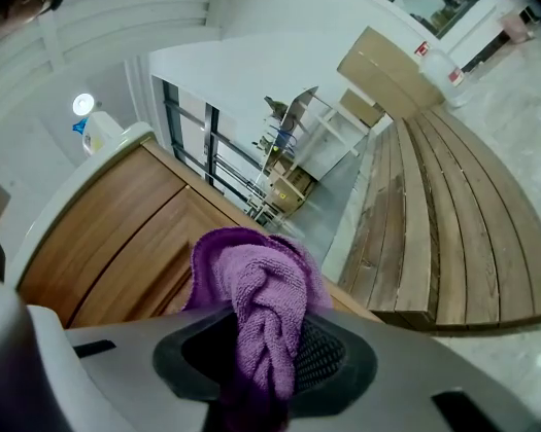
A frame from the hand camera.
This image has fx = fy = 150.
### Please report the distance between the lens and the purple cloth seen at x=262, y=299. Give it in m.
0.07 m.

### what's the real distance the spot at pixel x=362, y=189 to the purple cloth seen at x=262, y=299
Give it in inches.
40 in.

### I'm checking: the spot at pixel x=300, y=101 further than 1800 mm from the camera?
No.

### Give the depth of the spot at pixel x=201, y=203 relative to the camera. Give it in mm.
120 mm.

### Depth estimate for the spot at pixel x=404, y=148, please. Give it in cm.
76 cm.

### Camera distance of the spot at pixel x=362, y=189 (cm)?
88 cm.

